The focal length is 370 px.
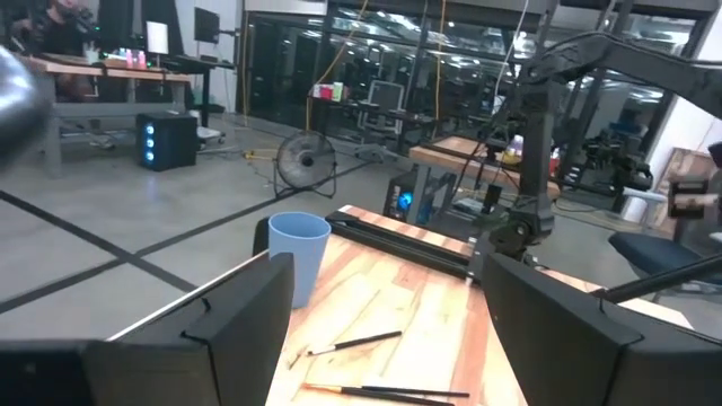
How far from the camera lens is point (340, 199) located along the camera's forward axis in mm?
3446

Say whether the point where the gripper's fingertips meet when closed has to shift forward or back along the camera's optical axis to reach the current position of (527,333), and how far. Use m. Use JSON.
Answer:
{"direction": "back", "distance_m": 0.025}

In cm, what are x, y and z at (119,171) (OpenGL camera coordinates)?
(-212.5, 30.2, -315.4)

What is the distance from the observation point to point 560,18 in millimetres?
3884

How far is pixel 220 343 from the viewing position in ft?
0.195

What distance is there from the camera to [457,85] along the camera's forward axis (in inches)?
173.64

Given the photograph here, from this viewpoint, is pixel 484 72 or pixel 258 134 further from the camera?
pixel 258 134

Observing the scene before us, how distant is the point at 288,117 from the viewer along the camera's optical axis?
17.190 feet

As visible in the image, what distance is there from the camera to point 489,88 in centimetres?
429.9

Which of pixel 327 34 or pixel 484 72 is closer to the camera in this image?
pixel 484 72

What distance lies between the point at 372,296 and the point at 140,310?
1.504 metres

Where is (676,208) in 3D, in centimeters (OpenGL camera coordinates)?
(36.6, -0.2, -42.3)

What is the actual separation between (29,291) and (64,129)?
2.196 m

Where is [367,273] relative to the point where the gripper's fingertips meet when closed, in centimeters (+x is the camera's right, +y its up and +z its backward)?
(-0.3, -10.2, -55.1)

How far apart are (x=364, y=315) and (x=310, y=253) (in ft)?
0.445

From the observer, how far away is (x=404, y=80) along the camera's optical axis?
464.6 cm

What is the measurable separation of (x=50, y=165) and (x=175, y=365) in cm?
367.0

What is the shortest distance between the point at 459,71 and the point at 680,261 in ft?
10.483

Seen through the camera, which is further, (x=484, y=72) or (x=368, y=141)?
(x=368, y=141)

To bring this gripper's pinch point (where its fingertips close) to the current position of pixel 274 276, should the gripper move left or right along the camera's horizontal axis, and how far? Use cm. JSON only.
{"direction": "left", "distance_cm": 3.1}

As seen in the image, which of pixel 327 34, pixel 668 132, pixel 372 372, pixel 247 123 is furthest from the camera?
pixel 247 123

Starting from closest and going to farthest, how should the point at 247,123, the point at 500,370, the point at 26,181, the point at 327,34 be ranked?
the point at 500,370 < the point at 26,181 < the point at 327,34 < the point at 247,123

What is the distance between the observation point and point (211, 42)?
388.1 centimetres

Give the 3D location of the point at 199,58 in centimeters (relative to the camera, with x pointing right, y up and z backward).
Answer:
(-172.9, 156.6, -382.6)

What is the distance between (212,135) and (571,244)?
3802 mm

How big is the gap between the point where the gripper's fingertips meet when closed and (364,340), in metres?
0.409

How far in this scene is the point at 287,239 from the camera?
47.0 cm
